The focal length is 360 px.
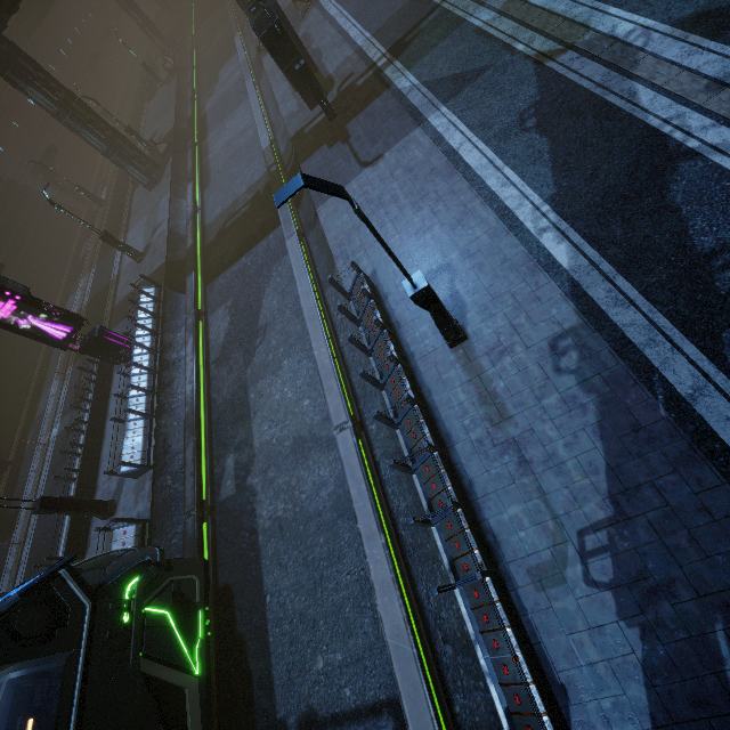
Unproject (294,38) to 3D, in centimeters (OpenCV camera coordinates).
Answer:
(-370, -1722, 1923)

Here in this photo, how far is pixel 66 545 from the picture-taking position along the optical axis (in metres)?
14.1

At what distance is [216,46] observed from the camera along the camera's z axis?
40.7 metres

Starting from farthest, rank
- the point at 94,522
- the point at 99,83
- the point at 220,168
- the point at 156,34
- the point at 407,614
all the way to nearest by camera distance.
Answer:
the point at 99,83 > the point at 156,34 > the point at 220,168 > the point at 94,522 > the point at 407,614

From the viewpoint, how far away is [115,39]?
6756 centimetres

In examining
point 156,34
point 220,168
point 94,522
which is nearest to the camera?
point 94,522

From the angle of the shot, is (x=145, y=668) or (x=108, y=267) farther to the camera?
(x=108, y=267)

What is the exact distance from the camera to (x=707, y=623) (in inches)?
213

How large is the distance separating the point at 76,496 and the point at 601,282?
65.6 ft

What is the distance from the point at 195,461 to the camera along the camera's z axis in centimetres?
1362

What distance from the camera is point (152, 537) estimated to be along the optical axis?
12.9m

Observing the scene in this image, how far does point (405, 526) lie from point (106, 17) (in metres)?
105

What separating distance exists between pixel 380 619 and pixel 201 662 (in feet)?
17.5

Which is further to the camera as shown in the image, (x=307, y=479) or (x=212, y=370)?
(x=212, y=370)

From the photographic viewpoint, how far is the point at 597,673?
5793mm

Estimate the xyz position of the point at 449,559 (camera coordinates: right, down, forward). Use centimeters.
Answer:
(172, 393, 737)

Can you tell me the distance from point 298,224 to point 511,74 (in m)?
9.94

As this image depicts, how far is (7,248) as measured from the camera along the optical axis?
29.5 meters

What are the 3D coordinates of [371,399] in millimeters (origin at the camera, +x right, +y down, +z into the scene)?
(191, 1060, 11117)

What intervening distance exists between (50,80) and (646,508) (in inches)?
1481

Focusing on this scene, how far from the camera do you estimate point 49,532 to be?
54.2ft

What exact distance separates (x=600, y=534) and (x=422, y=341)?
5663 mm

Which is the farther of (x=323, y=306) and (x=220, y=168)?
(x=220, y=168)
